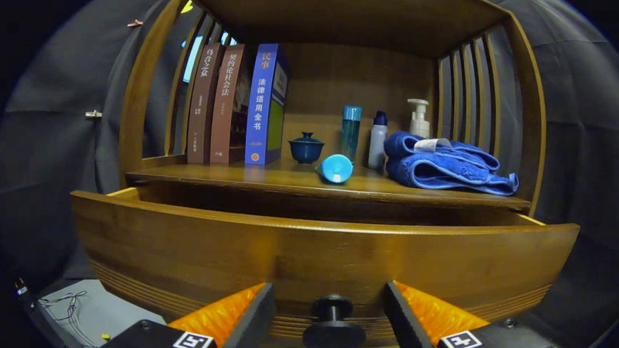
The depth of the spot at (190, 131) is 38 cm.
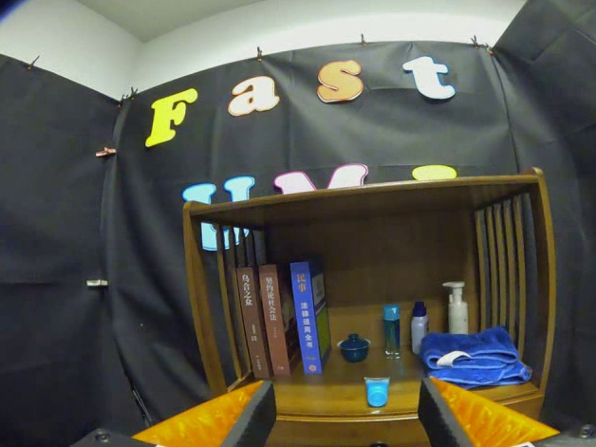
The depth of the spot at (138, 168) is 139 cm.
